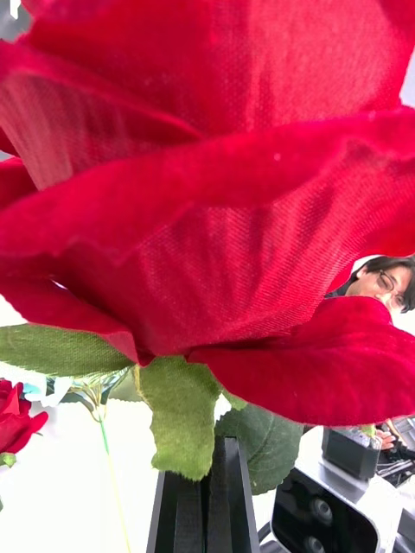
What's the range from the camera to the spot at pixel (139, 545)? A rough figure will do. Around 36 cm
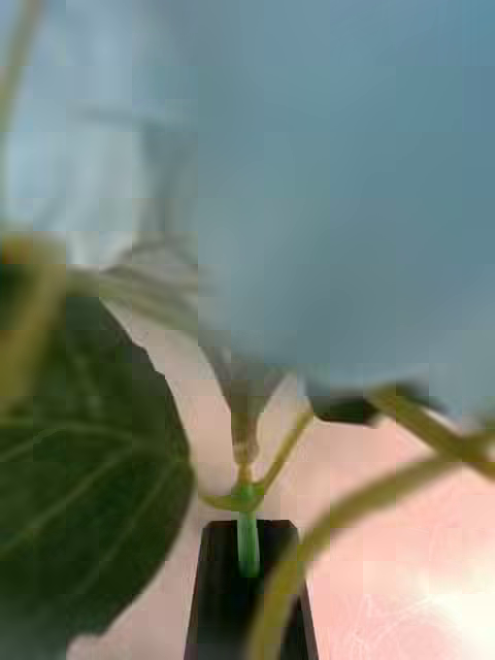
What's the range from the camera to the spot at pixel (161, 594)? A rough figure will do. Around 9 cm
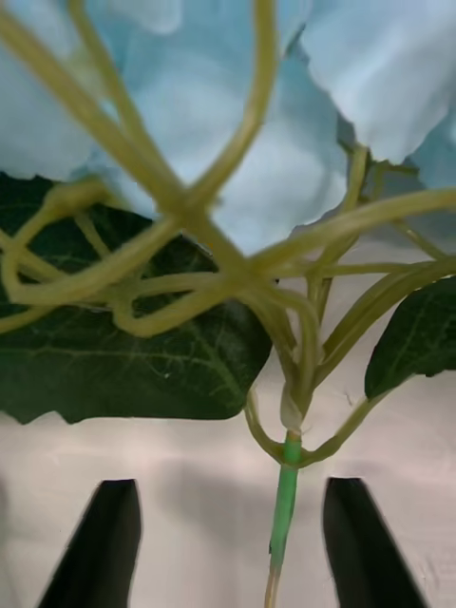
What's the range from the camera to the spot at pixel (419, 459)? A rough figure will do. Around 10 cm
